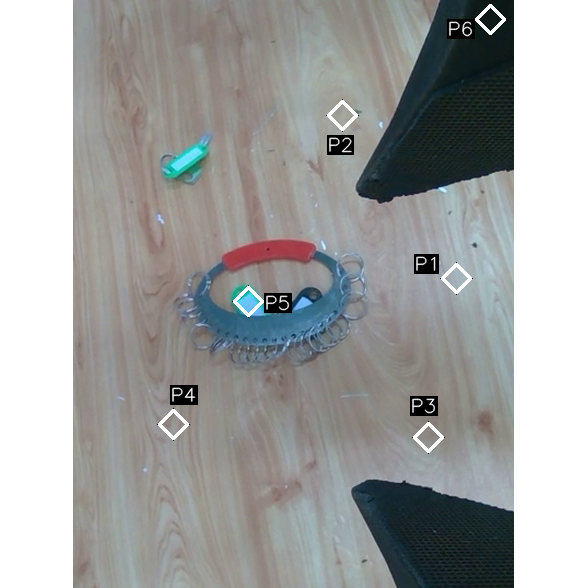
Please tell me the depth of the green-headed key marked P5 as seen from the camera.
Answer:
40.7 centimetres
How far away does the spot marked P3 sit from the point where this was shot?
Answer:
36.1 centimetres
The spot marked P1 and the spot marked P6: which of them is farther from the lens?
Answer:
the spot marked P1
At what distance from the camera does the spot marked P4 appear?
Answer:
39.0 centimetres
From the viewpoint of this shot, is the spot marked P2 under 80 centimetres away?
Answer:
yes
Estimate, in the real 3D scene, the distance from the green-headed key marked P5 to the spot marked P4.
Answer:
12.1 centimetres
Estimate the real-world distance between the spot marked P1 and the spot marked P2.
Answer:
18.3 centimetres
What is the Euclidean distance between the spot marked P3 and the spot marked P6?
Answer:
34.0 centimetres
